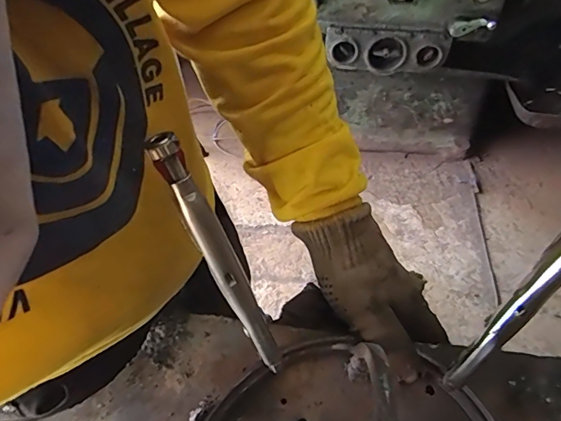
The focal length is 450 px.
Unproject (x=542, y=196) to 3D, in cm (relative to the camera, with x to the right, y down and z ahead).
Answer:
(93.4, -5.0, 153.1)

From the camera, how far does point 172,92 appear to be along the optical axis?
280 millimetres

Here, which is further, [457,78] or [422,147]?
[422,147]

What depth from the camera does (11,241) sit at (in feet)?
0.563

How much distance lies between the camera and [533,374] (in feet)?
1.077

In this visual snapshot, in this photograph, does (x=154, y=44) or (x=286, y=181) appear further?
(x=286, y=181)

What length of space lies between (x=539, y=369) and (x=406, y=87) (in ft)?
4.152

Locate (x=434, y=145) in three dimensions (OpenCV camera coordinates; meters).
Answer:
(0.561, -0.233, 1.592)

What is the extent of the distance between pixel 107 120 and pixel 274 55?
0.118 meters

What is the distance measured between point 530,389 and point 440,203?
1.219 m

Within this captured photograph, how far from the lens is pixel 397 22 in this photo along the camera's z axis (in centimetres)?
119.8

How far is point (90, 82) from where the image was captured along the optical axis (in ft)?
0.749

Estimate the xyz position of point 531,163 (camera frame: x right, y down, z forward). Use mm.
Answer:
(897, -166, 1539)

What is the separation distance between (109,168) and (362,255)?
0.182m

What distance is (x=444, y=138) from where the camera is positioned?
1.596 m

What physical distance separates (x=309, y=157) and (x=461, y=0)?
3.411 feet

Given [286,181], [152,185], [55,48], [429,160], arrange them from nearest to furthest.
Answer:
1. [55,48]
2. [152,185]
3. [286,181]
4. [429,160]

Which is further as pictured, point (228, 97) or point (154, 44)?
point (228, 97)

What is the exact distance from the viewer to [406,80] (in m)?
1.449

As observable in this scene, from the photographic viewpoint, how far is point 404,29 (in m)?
1.200

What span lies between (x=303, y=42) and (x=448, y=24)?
3.363 ft

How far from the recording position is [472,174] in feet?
5.066

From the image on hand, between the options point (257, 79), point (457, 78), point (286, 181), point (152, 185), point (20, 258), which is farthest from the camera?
point (457, 78)
